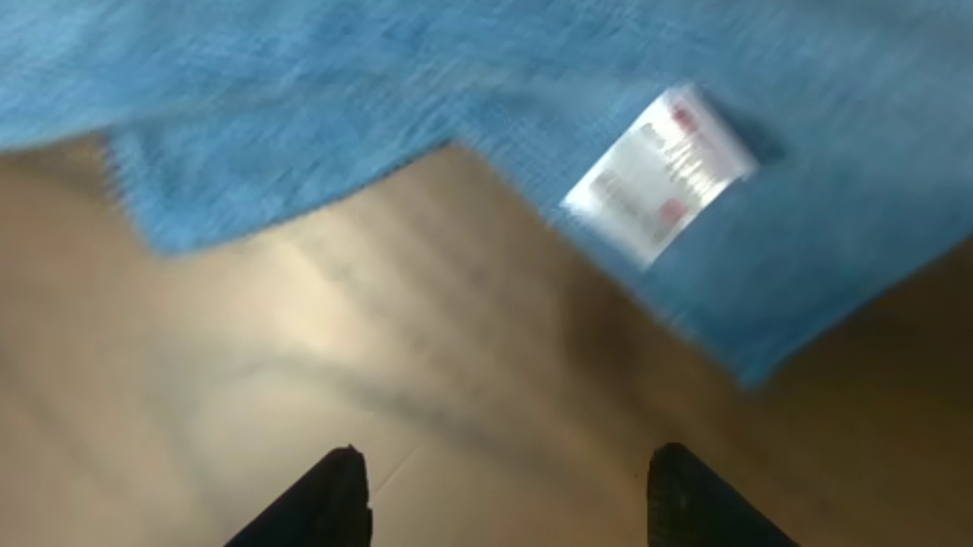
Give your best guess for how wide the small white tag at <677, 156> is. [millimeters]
21 millimeters

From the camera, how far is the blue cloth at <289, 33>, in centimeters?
13.5 centimeters

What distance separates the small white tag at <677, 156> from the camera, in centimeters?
12.4 centimeters

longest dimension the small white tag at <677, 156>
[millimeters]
30 millimeters

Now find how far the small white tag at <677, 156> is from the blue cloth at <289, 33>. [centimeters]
8.1 centimeters

